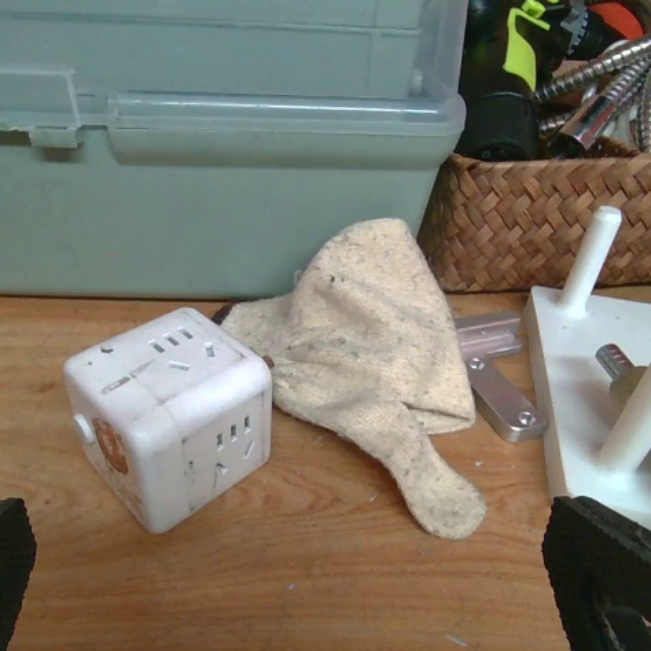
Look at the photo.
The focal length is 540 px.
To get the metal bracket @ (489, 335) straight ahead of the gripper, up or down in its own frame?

down

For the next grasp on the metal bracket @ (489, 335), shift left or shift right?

right

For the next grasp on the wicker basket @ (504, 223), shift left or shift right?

right

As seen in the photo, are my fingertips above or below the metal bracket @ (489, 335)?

below

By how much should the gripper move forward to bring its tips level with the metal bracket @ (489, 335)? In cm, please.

approx. 18.3 cm

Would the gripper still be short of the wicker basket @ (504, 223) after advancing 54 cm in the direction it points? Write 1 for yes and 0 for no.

0

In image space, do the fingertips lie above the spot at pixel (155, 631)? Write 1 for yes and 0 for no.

1

